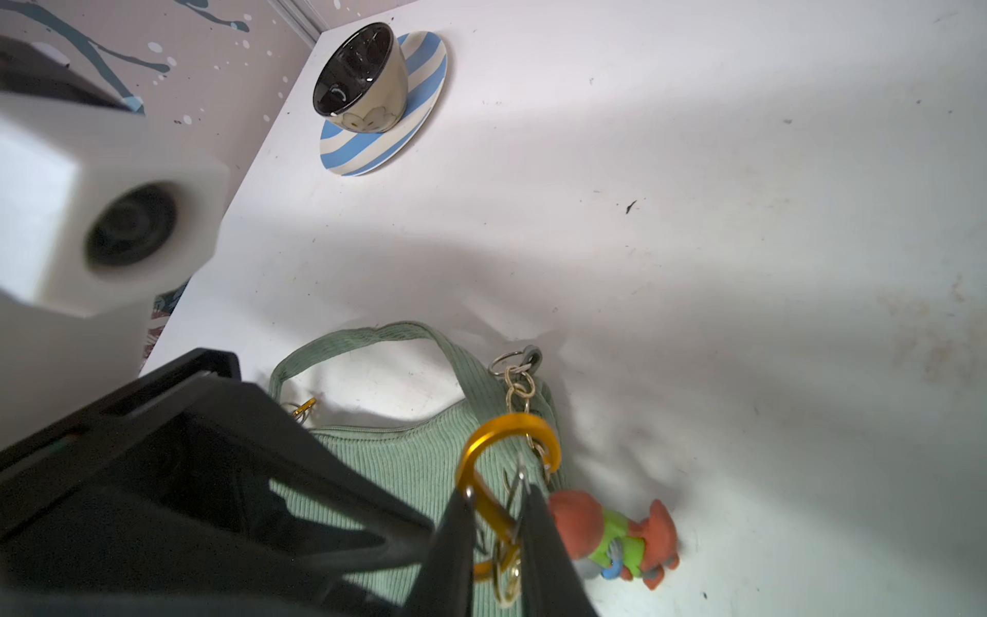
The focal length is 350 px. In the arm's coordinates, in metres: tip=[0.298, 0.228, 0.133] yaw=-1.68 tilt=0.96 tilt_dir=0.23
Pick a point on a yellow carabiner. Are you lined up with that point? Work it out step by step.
Yellow carabiner: at (488, 502)
Going straight down, the gripper lands at: (497, 502)
Error right in the picture ≈ 0.001 m
Error up in the picture ≈ 0.001 m
Picture right, in the arm's axes = (cos(yaw), sin(yaw)) = (cos(-1.68), sin(-1.68)) = (-0.109, -0.994)
Picture up, in the arm's axes = (-sin(yaw), cos(yaw)) = (0.994, -0.109)
Move = error right × picture right + error up × picture up = 0.001 × (-0.109, -0.994) + 0.001 × (0.994, -0.109) = (0.001, -0.001) m
Target = tip + move = (0.298, 0.228) + (0.001, -0.001) = (0.299, 0.227) m
Distance to move = √(0.001² + (-0.001)²) = 0.001 m
Lined up (within 0.02 m)? 0.001 < 0.02, so yes
